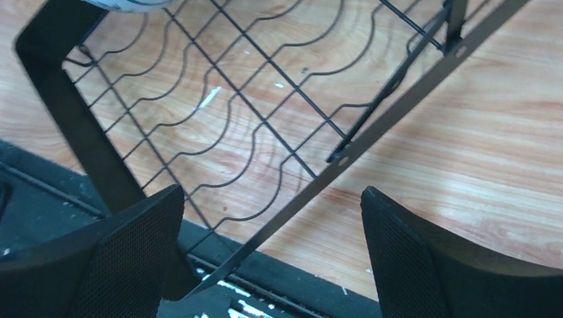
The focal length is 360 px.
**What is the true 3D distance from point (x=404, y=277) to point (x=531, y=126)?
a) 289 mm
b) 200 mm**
b

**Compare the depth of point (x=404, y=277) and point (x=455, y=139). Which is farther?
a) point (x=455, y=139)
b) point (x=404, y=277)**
a

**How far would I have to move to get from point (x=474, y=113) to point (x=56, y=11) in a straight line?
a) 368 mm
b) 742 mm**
a

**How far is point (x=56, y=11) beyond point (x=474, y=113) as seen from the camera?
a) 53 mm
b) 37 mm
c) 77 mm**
c

